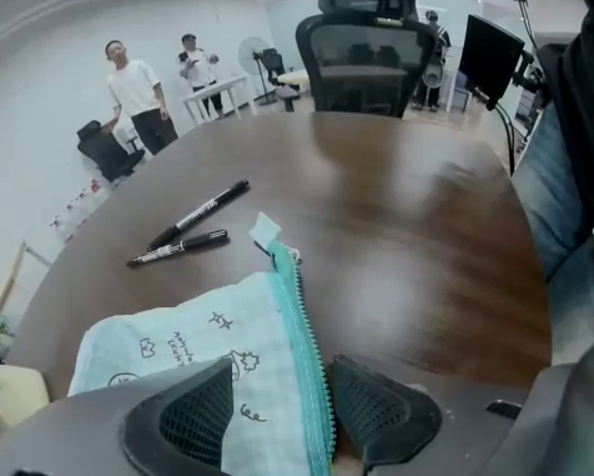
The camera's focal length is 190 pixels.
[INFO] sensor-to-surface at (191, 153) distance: 39 centimeters.
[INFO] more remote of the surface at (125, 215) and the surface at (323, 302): The surface at (125, 215).
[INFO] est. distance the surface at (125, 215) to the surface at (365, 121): 50 centimeters.
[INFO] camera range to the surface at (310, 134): 34 centimeters.
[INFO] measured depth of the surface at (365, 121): 36 centimeters.
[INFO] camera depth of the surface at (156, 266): 18 centimeters.
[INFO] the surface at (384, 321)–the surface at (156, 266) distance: 23 centimeters.
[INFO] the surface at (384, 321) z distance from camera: 12 centimeters.
